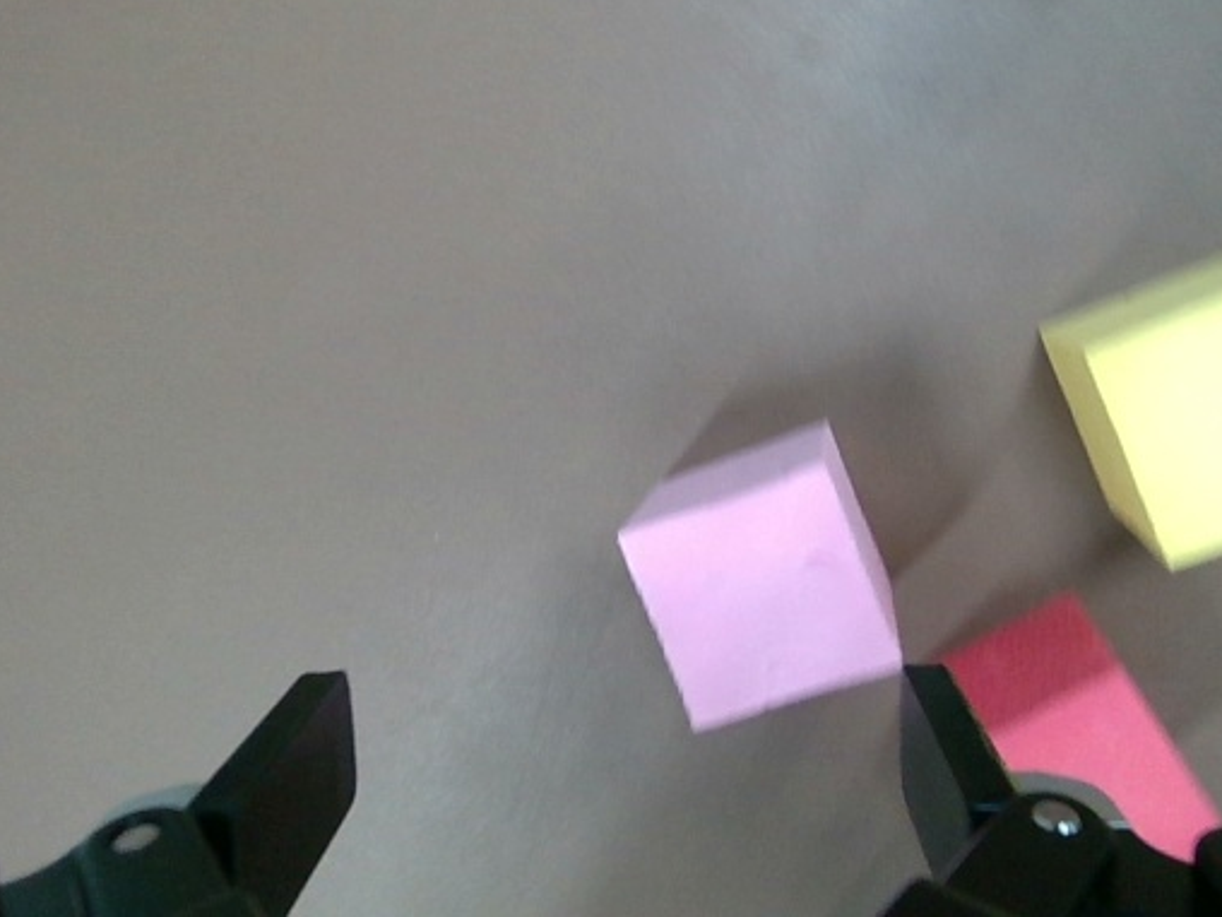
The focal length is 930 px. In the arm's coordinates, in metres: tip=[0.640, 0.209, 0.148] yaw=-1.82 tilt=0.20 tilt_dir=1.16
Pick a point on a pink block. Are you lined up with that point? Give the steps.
Pink block: at (749, 554)
Where the gripper would land: (715, 528)
Error right in the image ≈ 0.009 m
Error up in the image ≈ -0.007 m
Image right, in the arm's axes = (cos(yaw), sin(yaw)) = (cos(-1.82), sin(-1.82)) = (-0.247, -0.969)
Image up, in the arm's axes = (-sin(yaw), cos(yaw)) = (0.969, -0.247)
Move = error right × image right + error up × image up = 0.009 × (-0.247, -0.969) + (-0.007) × (0.969, -0.247) = (-0.009, -0.007) m
Goal = tip + move = (0.640, 0.209) + (-0.009, -0.007) = (0.631, 0.202) m
Length of the move = √((-0.009)² + (-0.007)²) = 0.011 m
Lined up (within 0.02 m)? 0.011 < 0.02, so yes
